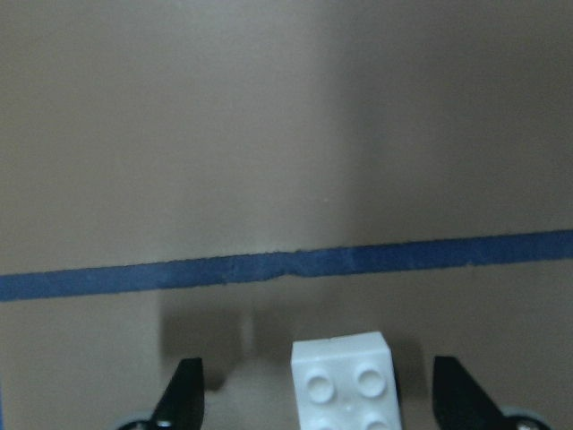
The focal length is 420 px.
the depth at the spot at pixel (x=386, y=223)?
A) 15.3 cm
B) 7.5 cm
A) 15.3 cm
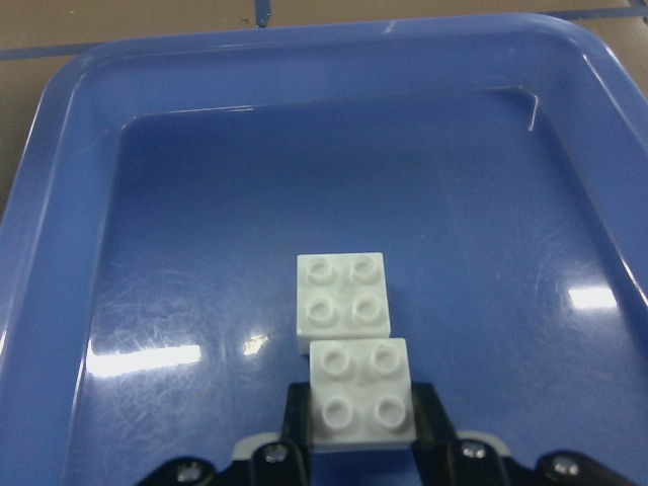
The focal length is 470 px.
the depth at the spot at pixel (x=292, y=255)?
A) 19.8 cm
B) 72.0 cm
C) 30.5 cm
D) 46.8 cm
A) 19.8 cm
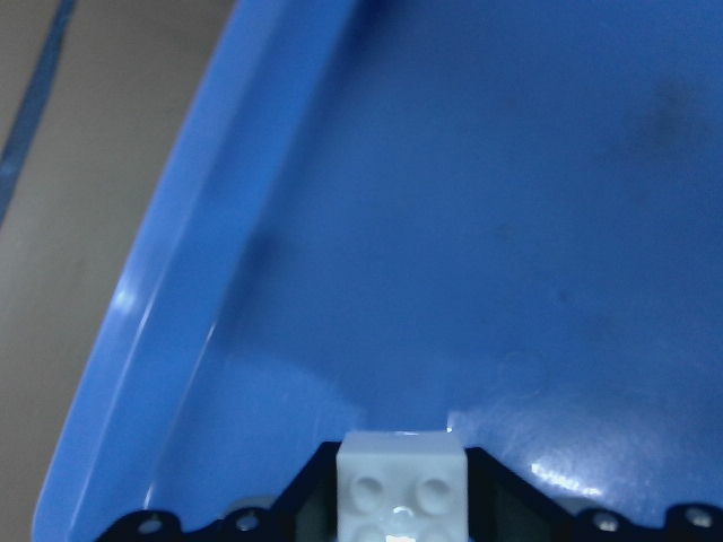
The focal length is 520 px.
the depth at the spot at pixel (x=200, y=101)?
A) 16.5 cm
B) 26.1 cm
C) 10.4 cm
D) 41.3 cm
A) 16.5 cm
